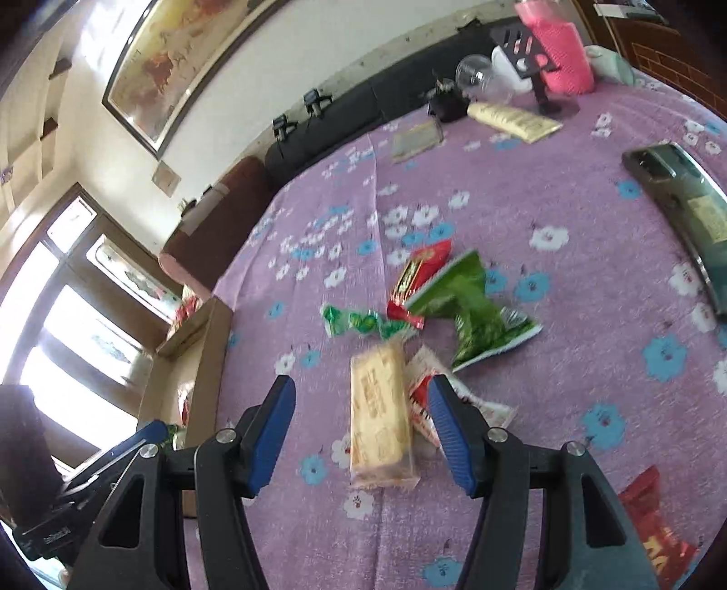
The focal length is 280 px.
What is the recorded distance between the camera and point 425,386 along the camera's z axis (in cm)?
14.4

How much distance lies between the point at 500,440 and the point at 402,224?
220mm

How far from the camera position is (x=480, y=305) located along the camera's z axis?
4.95 inches

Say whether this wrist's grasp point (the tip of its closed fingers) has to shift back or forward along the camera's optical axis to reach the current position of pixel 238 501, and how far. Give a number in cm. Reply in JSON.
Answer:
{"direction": "back", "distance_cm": 7.6}

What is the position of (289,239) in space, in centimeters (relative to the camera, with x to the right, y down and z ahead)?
(-11.4, -10.6, 41.7)

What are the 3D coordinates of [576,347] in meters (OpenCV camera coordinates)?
(0.105, 0.020, 0.106)

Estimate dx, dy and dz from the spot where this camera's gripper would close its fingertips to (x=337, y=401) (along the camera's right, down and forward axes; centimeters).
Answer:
(-1.8, 2.7, 5.2)

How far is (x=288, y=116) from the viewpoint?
140.6 centimetres

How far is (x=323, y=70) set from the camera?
3.799 feet

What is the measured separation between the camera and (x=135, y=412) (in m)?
2.098

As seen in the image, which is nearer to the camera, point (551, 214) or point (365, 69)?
point (551, 214)

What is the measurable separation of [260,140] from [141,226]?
2.055 m

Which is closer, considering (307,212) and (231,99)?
(307,212)

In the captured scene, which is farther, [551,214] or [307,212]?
[307,212]

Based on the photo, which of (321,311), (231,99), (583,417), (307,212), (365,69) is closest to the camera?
(583,417)

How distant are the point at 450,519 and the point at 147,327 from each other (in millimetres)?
3420

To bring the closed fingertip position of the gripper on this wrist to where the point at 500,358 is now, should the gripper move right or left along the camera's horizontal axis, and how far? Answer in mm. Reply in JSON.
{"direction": "right", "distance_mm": 71}

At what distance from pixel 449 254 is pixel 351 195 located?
227 millimetres

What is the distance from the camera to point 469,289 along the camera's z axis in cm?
13.1

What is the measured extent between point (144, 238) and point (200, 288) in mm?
2315

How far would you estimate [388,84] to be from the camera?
1.027 metres

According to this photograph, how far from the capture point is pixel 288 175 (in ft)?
4.907

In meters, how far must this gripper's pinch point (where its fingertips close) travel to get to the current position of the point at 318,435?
0.073

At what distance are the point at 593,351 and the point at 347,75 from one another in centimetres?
171.9

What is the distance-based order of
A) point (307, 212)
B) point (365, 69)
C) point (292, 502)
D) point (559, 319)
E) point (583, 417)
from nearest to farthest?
point (583, 417)
point (559, 319)
point (292, 502)
point (307, 212)
point (365, 69)

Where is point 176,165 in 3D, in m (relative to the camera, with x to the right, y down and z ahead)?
(-1.599, -1.212, 1.770)

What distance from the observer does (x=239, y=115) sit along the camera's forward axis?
1.422m
